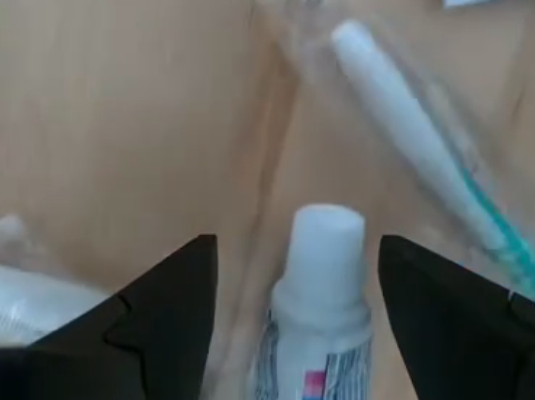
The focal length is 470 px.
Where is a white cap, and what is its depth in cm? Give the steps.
Location: (321, 284)
Opposite edges: (318, 310), (325, 204)
Apparent size = sqrt((325 - 318)**2 + (310 - 204)**2) = 106 px
Actual size ~ 2.4 cm
Distance from the camera = focal length * actual size / apparent size = 470 * 2.4 / 106 = 10.6 cm
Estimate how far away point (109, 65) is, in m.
0.10
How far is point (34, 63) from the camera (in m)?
0.10
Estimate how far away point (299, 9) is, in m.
0.10
